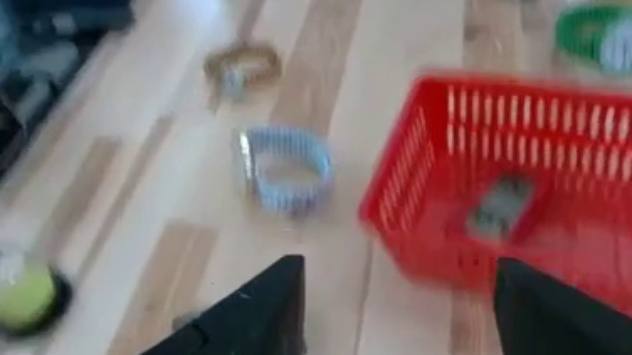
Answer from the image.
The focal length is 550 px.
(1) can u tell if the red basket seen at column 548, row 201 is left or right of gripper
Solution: right
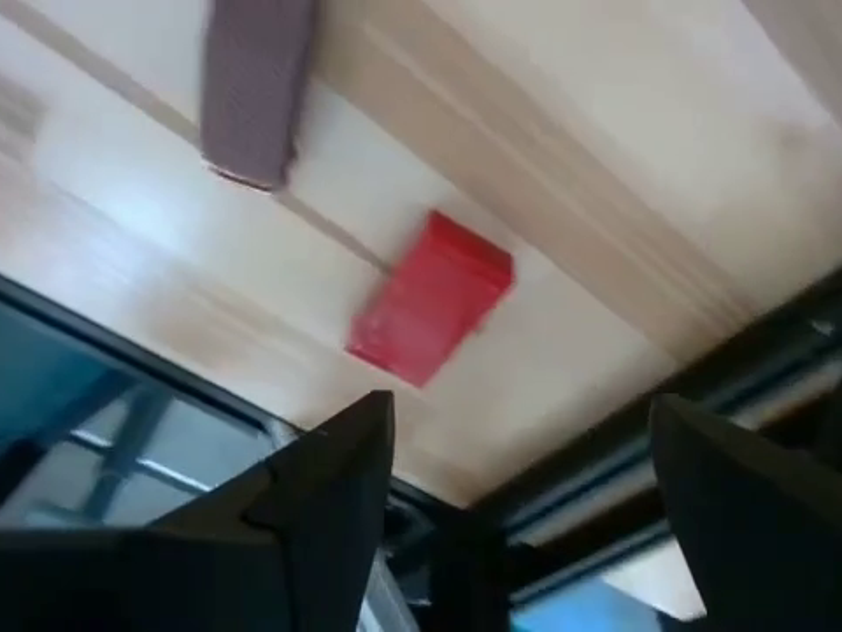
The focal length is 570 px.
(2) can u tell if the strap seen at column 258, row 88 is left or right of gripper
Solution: left
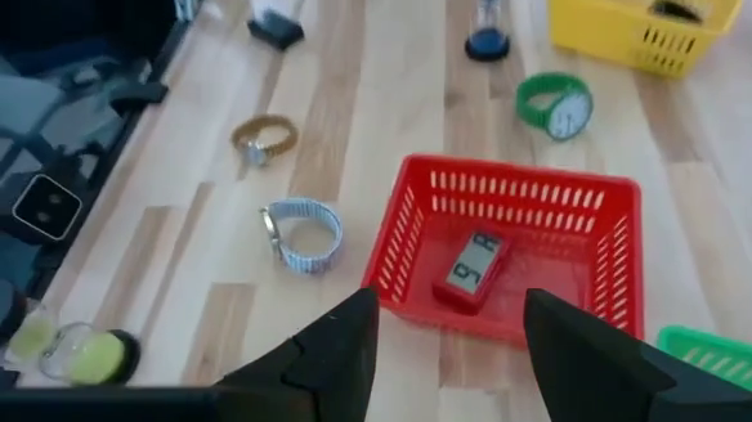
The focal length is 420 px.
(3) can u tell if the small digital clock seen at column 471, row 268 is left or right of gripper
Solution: right
